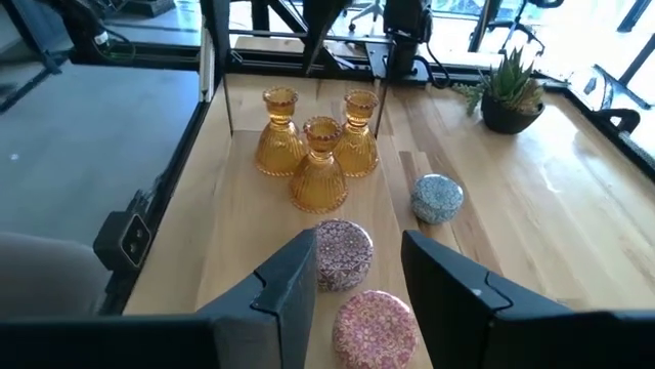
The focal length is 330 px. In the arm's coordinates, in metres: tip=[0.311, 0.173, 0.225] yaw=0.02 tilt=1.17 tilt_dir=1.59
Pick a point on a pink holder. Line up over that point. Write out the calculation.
Pink holder: pixel (374, 323)
Going straight down, the gripper lands: below the picture
Offset right in the picture ≈ 0.023 m
Offset up in the picture ≈ 0.043 m
Picture right, in the arm's axes = (cos(yaw), sin(yaw)) = (cos(0.02), sin(0.02)) = (1.000, 0.020)
Picture up, in the arm's axes = (-sin(yaw), cos(yaw)) = (-0.020, 1.000)
Move = offset right × picture right + offset up × picture up = 0.023 × (1.000, 0.020) + 0.043 × (-0.020, 1.000) = (0.022, 0.043) m
Goal = tip + move = (0.311, 0.173) + (0.022, 0.043) = (0.333, 0.216) m
Distance to move = √(0.022² + 0.043²) = 0.048 m
Lined up before the move (within 0.02 m)? 0.048 ≥ 0.02, so no
